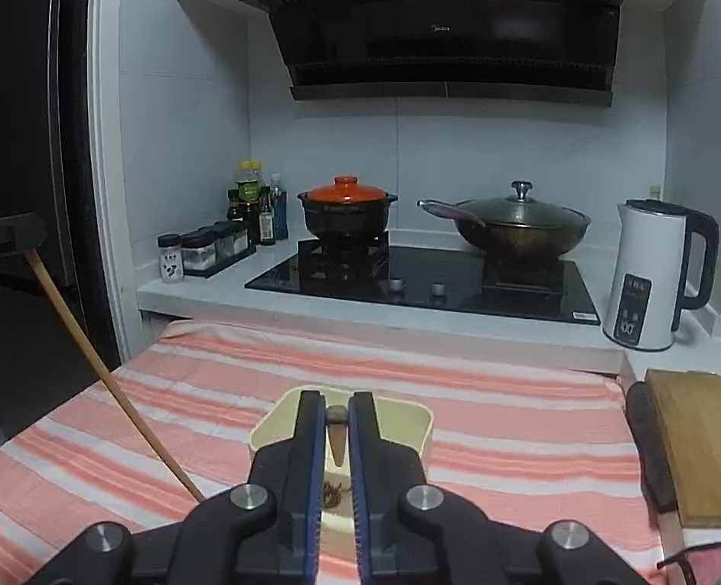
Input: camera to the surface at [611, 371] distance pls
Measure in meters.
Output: Its depth is about 0.729m.
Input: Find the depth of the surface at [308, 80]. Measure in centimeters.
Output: The depth is 120.9cm.
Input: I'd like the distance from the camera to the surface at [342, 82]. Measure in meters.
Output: Approximately 1.185m.
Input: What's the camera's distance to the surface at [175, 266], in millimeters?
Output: It's roughly 1040mm from the lens.
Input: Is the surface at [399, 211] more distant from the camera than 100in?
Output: no
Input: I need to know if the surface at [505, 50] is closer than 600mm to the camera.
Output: no
